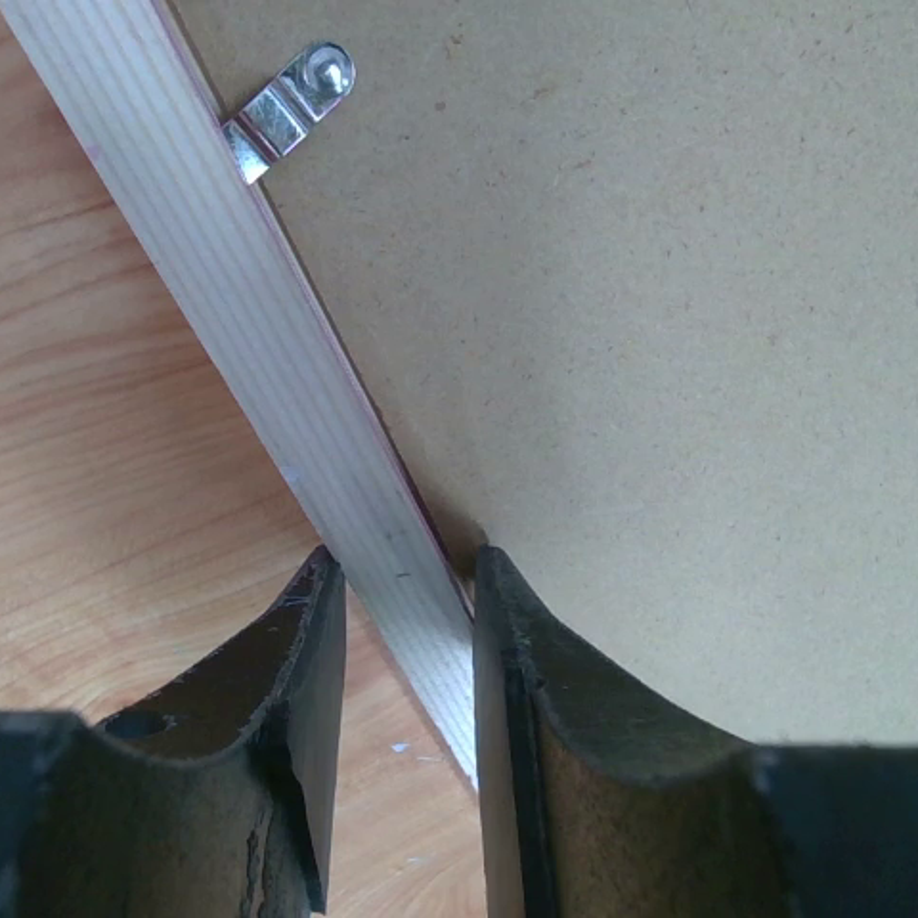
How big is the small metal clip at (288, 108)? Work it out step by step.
Real size ≈ 2.0 cm
Edges: (236, 156), (347, 54)
Size in the image = sqrt((347 - 236)^2 + (156 - 54)^2) = 151 px
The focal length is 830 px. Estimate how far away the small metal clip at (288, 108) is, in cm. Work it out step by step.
Distance = focal length * real size / size in the image = 830 * 2.0 / 151 = 11.0 cm
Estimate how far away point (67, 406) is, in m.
0.13
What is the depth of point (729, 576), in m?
0.17
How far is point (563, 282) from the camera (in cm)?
13.0
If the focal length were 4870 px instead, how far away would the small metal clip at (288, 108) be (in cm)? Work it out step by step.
Distance = focal length * real size / size in the image = 4870 * 2.0 / 151 = 64.5 cm
